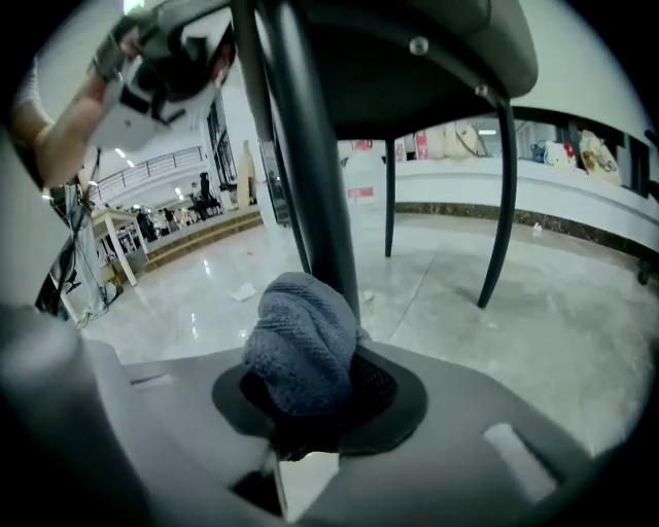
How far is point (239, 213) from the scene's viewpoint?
198.1 cm

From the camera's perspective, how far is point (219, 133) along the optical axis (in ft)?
12.703

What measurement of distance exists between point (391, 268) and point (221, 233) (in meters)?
2.038

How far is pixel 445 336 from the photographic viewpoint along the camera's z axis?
0.233 m

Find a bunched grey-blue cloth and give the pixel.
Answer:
[303, 350]

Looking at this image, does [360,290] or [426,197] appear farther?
[426,197]

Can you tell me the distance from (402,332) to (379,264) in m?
0.289

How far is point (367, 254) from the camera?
60.9 centimetres

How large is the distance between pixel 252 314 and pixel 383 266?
43.0cm

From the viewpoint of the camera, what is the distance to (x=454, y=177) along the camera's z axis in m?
0.801

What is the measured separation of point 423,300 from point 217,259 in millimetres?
1179

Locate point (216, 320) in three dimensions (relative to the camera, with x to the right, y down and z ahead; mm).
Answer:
(-331, 179, 386)

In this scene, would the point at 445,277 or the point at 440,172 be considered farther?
the point at 440,172

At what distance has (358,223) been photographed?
3.128 ft

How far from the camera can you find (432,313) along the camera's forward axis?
28.8cm

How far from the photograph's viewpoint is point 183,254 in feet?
4.683

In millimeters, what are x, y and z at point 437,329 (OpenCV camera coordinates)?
(210, 135, 250)

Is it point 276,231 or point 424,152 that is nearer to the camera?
point 424,152
